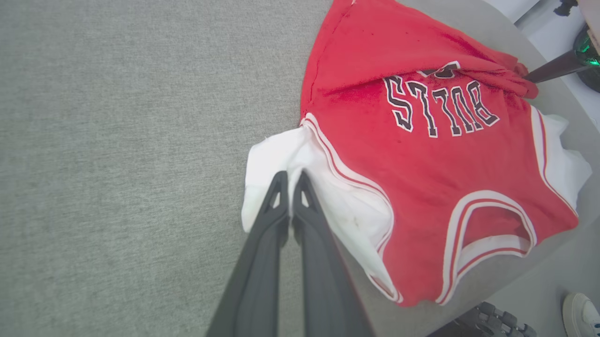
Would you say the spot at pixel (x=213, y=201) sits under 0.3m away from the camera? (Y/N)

Y

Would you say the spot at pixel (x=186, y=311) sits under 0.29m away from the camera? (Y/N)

Y

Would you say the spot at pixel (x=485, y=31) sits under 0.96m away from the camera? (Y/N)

Y

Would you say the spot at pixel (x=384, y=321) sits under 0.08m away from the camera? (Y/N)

N

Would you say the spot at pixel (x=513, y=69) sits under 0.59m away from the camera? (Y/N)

Y

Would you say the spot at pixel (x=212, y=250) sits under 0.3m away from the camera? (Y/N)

Y

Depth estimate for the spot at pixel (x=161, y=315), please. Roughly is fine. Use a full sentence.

The spot at pixel (x=161, y=315) has a depth from the camera of 0.13m.

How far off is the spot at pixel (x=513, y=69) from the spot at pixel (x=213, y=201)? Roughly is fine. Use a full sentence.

Measured in 3D, the distance from the spot at pixel (x=213, y=201) to the spot at pixel (x=513, y=69) is 0.43m.

